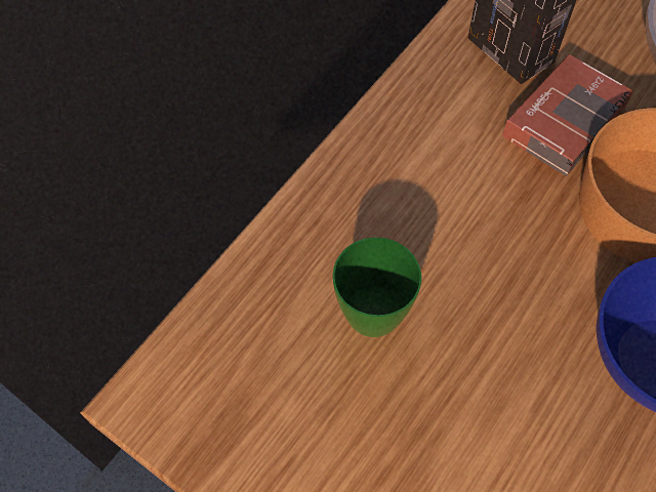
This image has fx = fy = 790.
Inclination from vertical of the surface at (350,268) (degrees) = 9
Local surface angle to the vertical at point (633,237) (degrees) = 6
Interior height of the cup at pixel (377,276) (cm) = 5.2
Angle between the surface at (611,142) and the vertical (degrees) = 8
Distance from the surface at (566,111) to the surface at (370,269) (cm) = 19.9
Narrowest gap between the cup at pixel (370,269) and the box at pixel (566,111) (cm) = 15.2
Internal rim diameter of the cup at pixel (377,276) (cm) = 5.2
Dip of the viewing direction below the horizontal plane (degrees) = 61
